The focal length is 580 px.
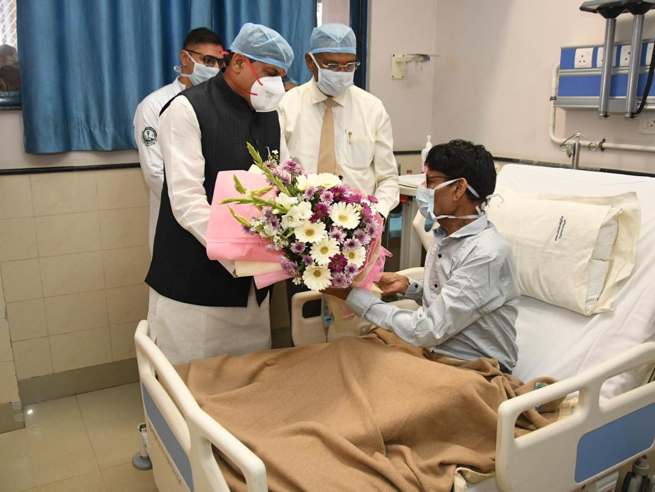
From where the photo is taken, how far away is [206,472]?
1.31 metres

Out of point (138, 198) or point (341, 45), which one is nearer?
point (341, 45)

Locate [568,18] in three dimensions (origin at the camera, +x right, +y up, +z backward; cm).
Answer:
(120, 113, -289)

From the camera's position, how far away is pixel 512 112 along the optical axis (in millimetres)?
3265

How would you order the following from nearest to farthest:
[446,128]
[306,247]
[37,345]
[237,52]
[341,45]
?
[306,247] < [237,52] < [341,45] < [37,345] < [446,128]

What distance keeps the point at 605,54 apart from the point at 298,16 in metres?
1.59

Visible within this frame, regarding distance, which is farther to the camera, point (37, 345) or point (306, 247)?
point (37, 345)

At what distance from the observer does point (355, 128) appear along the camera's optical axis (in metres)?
2.72

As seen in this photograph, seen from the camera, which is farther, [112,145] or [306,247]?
[112,145]

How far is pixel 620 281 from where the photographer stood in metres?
2.00

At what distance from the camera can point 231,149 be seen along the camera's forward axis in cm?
187

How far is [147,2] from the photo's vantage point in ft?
9.27

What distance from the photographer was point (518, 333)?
215 cm

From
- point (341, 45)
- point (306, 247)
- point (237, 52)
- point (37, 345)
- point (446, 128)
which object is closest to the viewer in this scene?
point (306, 247)

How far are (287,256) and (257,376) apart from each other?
402mm

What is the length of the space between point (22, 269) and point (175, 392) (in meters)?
1.87

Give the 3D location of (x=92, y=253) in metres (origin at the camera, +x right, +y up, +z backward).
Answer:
(-1.21, -0.04, -3.02)

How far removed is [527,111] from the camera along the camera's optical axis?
318 cm

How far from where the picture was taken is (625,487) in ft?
6.46

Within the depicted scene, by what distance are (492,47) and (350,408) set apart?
2.58m

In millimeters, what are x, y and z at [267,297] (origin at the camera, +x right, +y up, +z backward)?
(-216, -185, -2085)

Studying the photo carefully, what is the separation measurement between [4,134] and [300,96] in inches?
54.7

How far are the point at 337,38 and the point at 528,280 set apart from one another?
1286mm
